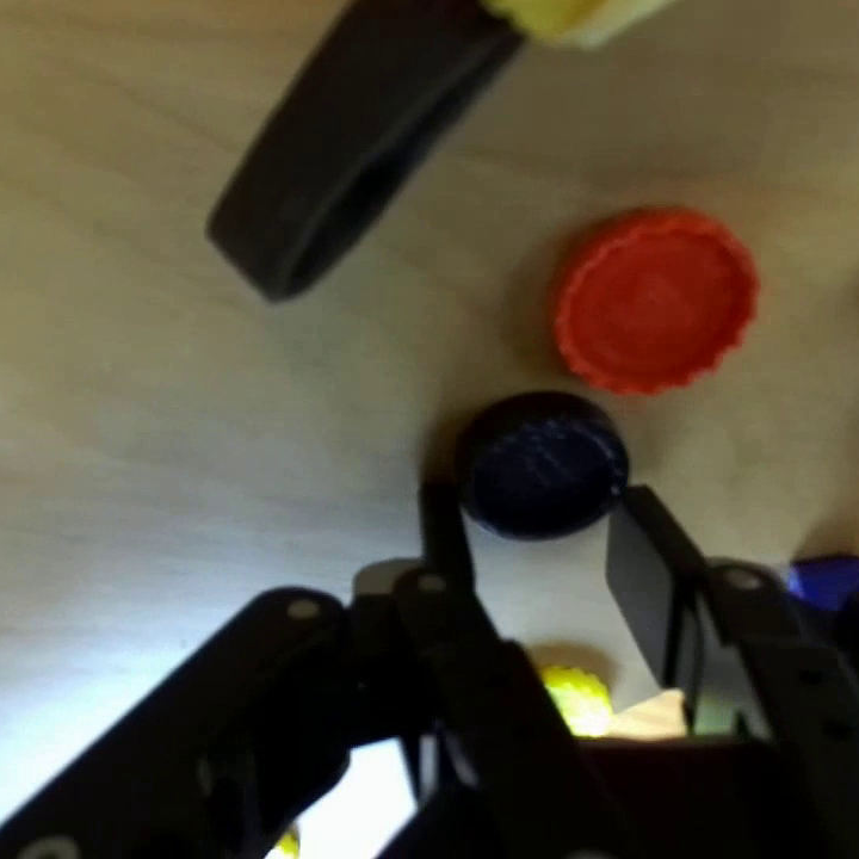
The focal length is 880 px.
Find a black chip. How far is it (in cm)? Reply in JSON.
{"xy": [542, 469], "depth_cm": 15.7}
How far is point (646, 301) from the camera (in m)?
0.14
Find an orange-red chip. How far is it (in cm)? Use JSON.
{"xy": [655, 301], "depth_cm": 13.9}
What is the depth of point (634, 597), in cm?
15.5
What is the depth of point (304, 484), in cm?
16.6
